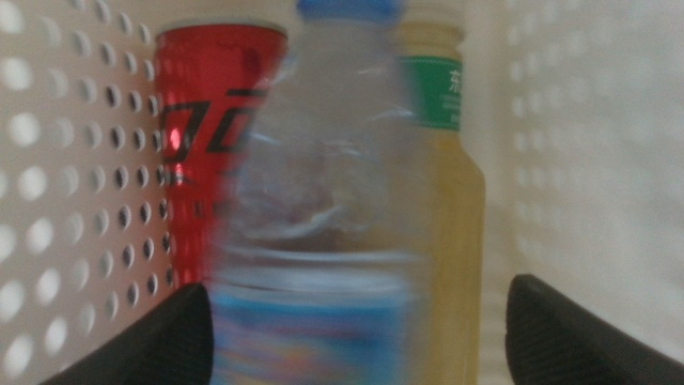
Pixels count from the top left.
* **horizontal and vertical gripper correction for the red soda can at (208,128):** Left: 5.9 cm, then up: 2.4 cm.
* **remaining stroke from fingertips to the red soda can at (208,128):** 9.8 cm.
